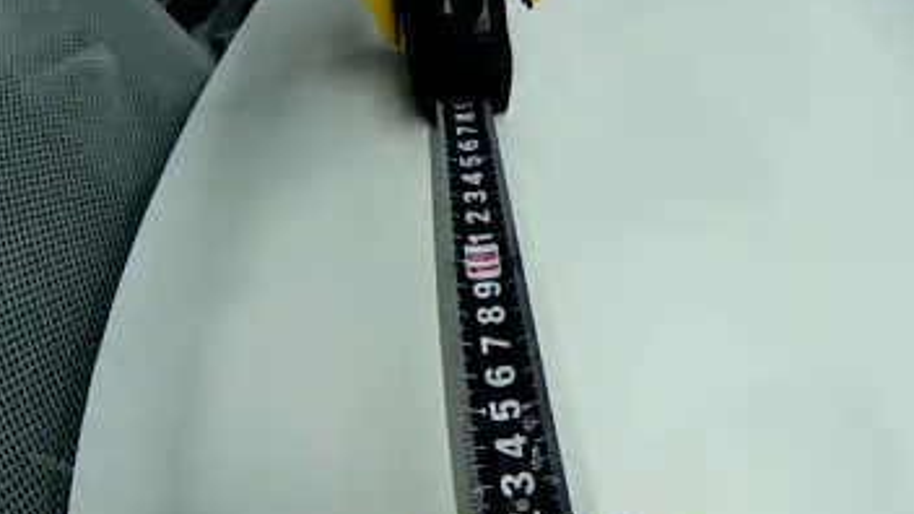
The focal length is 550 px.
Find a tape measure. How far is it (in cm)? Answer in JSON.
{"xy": [494, 377], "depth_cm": 14.4}
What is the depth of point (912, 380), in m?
0.142
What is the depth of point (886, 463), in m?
0.127
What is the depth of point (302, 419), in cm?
15.0
